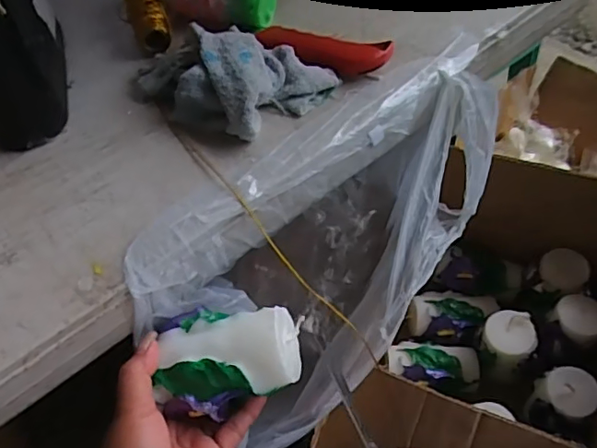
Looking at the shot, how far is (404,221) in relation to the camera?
1.455 feet

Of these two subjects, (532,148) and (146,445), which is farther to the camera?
(532,148)

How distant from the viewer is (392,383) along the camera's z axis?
1.659 feet

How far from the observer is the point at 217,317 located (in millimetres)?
371

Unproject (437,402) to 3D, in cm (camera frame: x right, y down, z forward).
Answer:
(12.5, 16.1, 49.2)

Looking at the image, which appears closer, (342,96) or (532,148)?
(342,96)

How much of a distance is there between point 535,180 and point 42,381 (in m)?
0.54

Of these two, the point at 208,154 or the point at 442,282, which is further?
the point at 442,282

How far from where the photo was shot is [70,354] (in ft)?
1.14

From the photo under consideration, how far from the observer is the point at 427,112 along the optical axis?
46.4 centimetres

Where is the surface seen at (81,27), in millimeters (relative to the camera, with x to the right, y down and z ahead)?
(-215, -195, 541)

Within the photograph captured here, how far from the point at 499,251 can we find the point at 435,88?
1.079 ft

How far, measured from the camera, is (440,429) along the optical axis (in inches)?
19.46

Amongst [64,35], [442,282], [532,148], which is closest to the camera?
[64,35]

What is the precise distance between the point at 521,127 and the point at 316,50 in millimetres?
794

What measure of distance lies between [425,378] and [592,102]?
739mm

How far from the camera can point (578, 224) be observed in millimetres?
649

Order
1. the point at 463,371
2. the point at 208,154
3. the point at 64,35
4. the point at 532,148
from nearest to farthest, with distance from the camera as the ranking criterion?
the point at 208,154 < the point at 64,35 < the point at 463,371 < the point at 532,148

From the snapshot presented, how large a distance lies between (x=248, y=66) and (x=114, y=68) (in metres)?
0.16

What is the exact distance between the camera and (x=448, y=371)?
633 millimetres

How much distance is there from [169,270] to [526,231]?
0.50 m

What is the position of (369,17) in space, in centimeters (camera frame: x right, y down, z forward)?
(6.6, -19.2, 50.8)

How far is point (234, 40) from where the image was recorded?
0.42 meters
